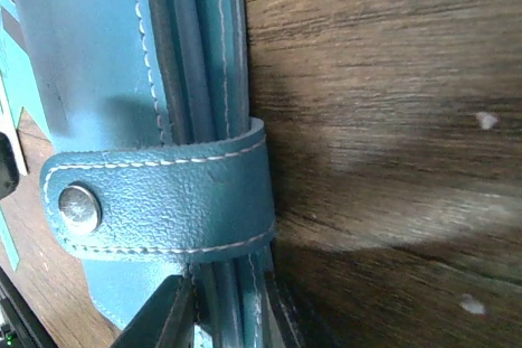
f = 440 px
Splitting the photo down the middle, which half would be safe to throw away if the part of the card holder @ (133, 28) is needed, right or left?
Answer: right
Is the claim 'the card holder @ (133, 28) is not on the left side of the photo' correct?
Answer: no
